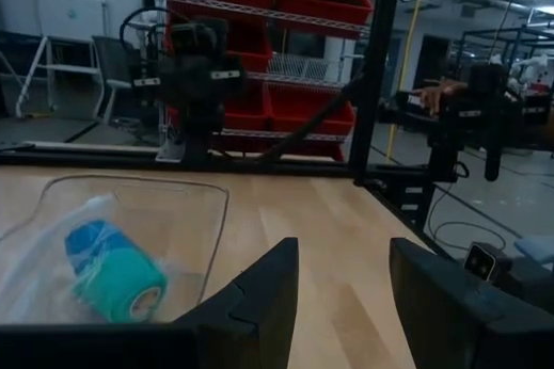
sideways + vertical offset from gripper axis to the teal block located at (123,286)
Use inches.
left by 6.8in and down by 4.7in
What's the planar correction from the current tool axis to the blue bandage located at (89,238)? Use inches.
left by 8.7in and down by 3.7in
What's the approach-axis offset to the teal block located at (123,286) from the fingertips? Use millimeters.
about 153mm
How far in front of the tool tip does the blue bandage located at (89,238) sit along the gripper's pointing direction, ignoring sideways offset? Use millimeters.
about 190mm
